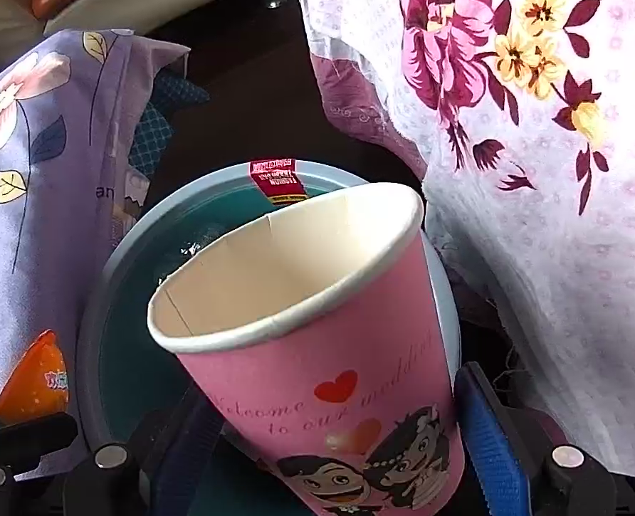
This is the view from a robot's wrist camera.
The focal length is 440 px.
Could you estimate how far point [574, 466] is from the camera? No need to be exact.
7 centimetres
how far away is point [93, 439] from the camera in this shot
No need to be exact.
22 centimetres
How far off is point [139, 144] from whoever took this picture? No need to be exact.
43 centimetres
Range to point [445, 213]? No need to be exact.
30 centimetres
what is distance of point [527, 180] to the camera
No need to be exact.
19 centimetres
